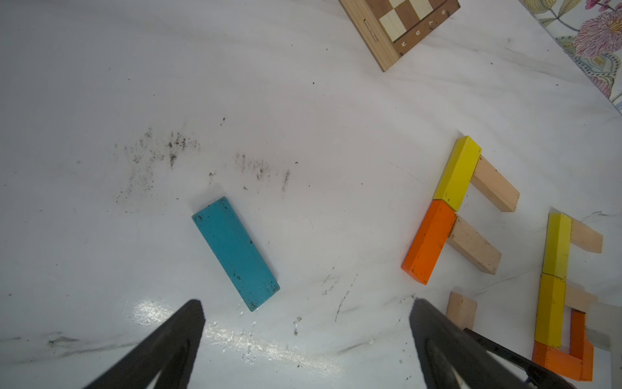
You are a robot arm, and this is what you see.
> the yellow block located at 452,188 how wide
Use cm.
3.3
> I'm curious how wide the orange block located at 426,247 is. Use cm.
3.3
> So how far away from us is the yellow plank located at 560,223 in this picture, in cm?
32.7
